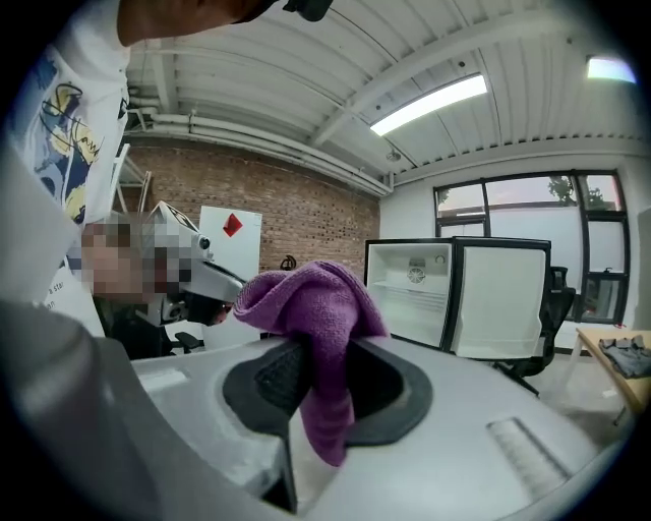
(1) What's the camera's distance to the spot at (374, 287)? Give it in meters. Format: JSON
Solution: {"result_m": 0.75}
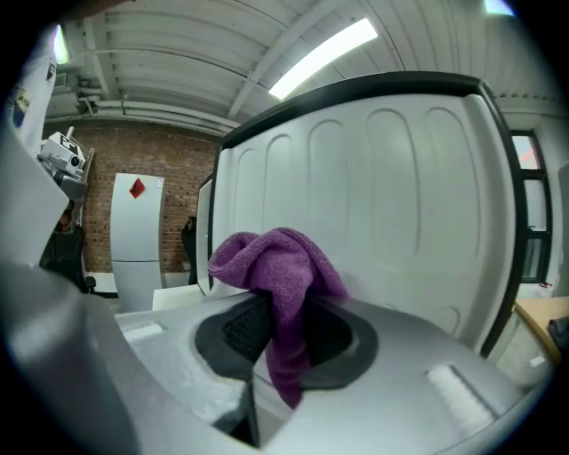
(2) What's the camera's distance to the spot at (378, 292)? Give it in meters. Format: JSON
Solution: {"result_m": 0.09}
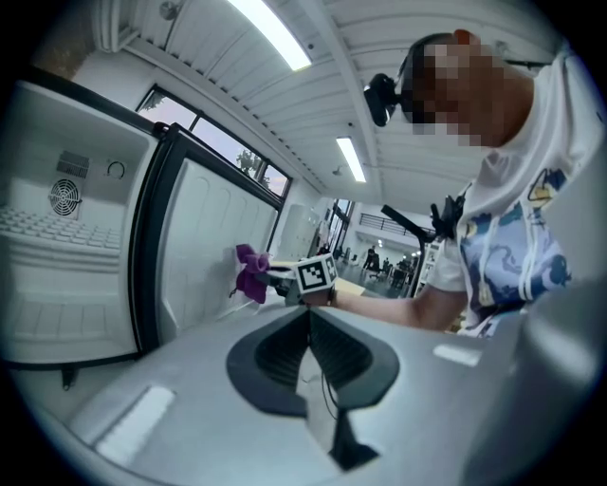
(3) What's the camera's distance to the spot at (296, 208)? Give it in meters. Format: JSON
Solution: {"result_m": 3.23}
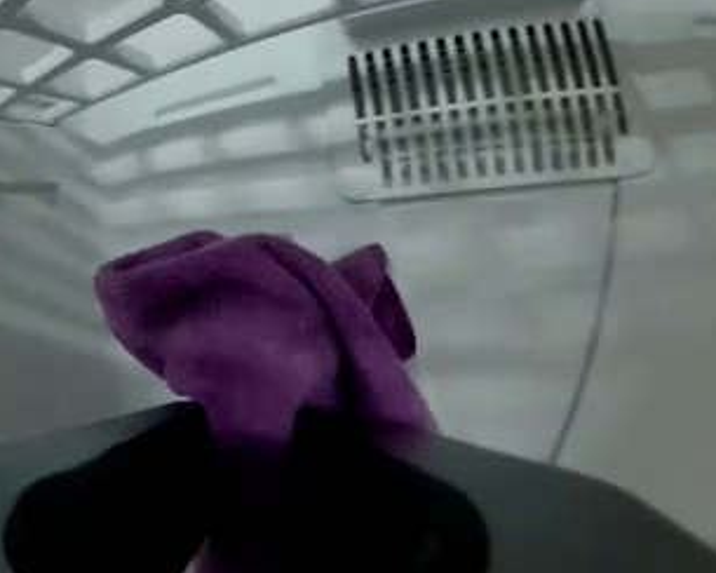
(4) What's the camera's distance to the spot at (282, 393)? Give it in meters. Format: JSON
Solution: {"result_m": 0.09}
